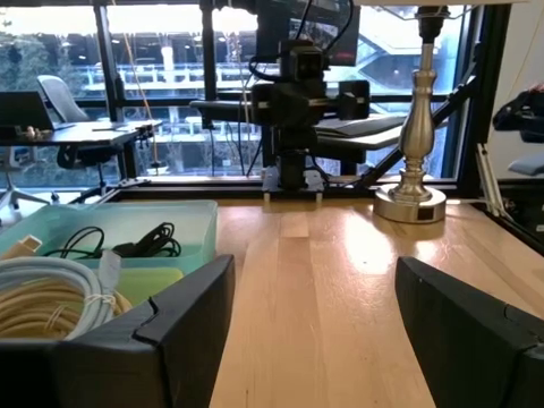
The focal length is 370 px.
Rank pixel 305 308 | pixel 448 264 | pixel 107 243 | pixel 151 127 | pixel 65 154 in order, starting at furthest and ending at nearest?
pixel 65 154 → pixel 151 127 → pixel 107 243 → pixel 448 264 → pixel 305 308

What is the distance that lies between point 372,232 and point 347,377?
321 millimetres

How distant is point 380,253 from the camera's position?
0.534 metres

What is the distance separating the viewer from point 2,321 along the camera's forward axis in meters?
0.286

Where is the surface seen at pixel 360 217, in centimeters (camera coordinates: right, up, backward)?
(16.5, -2.4, -67.5)

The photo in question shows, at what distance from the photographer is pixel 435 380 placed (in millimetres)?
82

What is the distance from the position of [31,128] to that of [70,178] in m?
1.298

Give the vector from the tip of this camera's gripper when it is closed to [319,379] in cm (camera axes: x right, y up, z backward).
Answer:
(2.8, -13.1, -20.4)

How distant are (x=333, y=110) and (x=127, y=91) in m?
3.227

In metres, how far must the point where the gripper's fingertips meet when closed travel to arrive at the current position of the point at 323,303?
0.327

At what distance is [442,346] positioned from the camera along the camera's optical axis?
7.9cm

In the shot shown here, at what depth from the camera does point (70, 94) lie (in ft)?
10.265

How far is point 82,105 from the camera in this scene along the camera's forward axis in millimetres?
3319

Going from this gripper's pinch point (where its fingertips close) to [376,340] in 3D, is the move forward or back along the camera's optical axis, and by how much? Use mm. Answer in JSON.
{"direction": "forward", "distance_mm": 248}

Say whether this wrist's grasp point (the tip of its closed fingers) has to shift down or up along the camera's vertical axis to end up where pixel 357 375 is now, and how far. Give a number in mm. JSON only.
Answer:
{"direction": "down", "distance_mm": 129}

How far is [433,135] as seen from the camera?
63.4cm

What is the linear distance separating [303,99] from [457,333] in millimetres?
506

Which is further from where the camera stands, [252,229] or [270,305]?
[252,229]

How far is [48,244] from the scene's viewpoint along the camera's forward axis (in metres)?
0.549

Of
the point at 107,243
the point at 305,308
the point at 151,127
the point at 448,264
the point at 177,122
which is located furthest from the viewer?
the point at 177,122

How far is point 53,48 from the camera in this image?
124.23 inches

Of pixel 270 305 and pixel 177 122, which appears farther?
pixel 177 122

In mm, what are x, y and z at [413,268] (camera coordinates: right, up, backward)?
(37, -17, -94)

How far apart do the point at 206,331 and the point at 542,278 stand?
20.74 inches

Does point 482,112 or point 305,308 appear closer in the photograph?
point 305,308

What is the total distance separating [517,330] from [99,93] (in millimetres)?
3769

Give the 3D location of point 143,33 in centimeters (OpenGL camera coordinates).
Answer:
(-112.5, 149.2, -323.1)
